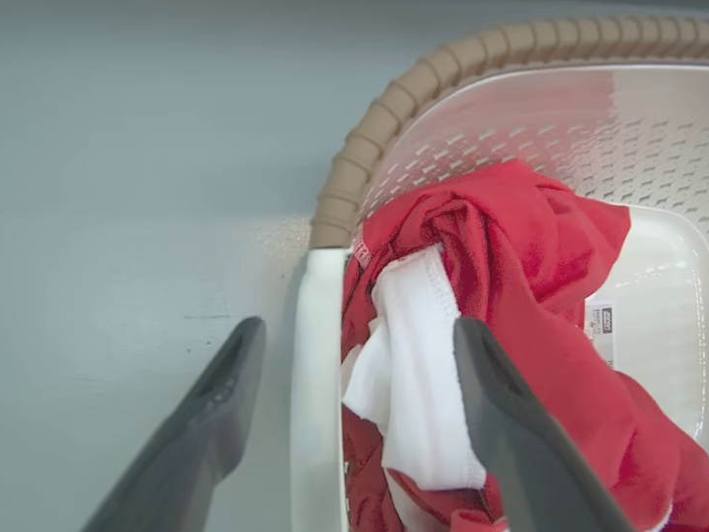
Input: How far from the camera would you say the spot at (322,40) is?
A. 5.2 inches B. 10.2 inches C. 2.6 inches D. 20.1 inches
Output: B
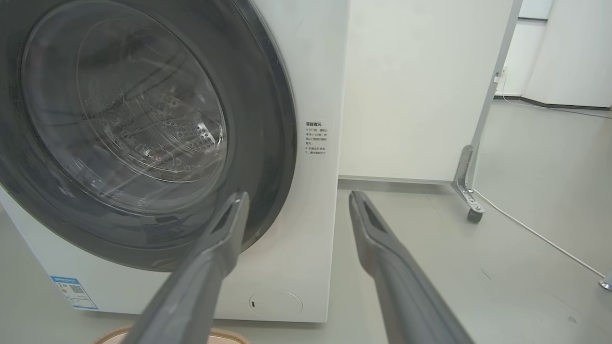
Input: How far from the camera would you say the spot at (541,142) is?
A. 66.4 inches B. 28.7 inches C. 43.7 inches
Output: A
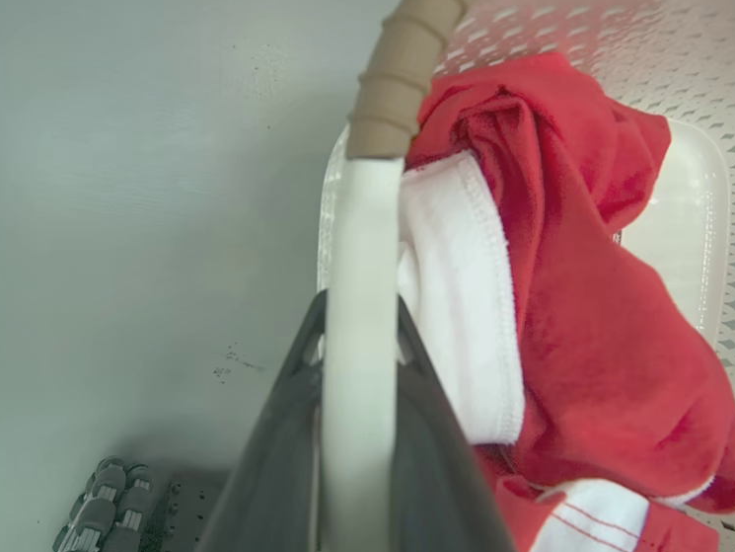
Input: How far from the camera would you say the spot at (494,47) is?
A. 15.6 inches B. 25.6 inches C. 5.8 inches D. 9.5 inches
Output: C
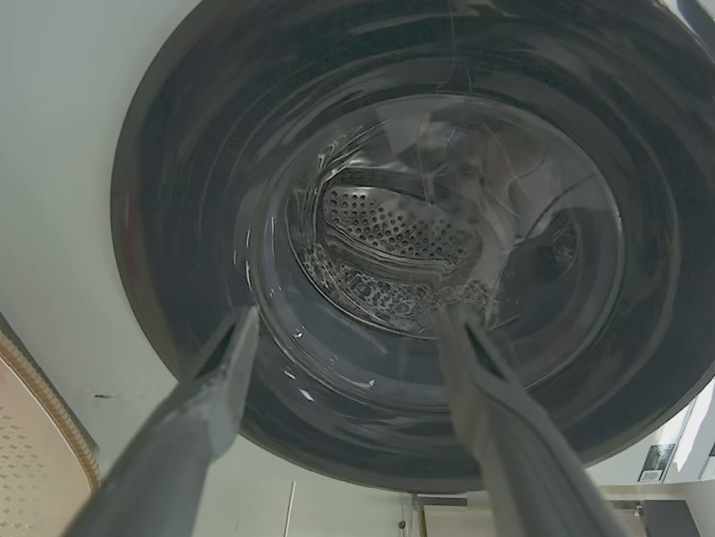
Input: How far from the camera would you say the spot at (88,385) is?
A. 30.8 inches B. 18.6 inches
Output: B
